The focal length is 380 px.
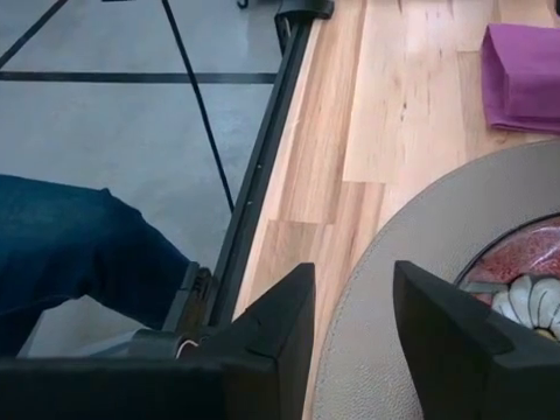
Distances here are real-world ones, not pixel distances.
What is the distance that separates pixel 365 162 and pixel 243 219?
0.098 metres

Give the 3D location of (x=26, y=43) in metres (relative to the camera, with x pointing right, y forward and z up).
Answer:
(-1.309, 2.083, 0.863)

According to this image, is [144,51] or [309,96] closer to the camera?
[309,96]

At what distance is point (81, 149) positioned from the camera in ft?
5.064

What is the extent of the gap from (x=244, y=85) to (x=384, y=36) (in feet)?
4.174

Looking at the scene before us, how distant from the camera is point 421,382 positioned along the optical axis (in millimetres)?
81

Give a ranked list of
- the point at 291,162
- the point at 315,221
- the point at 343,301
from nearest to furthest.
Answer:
the point at 343,301
the point at 315,221
the point at 291,162

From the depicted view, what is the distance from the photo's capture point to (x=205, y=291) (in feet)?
0.707

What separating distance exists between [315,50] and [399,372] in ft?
0.968

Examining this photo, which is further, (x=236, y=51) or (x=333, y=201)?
(x=236, y=51)

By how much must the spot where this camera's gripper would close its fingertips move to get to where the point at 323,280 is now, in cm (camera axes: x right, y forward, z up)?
(0.6, 12.2, -2.4)

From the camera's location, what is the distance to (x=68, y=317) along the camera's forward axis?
1.126 metres

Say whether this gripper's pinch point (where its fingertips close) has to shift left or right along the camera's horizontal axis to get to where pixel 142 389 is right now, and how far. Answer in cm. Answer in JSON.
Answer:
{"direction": "left", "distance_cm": 3.4}

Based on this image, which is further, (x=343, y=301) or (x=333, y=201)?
(x=333, y=201)

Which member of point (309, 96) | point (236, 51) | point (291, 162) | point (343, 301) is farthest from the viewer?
point (236, 51)

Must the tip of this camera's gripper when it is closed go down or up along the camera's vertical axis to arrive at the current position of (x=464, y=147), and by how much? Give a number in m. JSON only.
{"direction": "up", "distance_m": 0.065}

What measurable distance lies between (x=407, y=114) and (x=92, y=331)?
42.71 inches

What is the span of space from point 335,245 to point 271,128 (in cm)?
12.2

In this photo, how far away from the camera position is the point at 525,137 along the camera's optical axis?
260mm

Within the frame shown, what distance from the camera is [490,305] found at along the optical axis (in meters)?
0.185

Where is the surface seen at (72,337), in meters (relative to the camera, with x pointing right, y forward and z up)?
(-0.567, 1.089, -0.352)

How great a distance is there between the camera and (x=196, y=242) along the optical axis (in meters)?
1.202

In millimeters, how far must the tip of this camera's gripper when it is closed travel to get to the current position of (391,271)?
126

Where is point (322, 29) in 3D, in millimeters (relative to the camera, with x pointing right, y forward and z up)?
(44, 379, 182)

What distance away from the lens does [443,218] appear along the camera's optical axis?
236mm

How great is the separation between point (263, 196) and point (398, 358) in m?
0.141

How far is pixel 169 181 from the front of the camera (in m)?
1.366
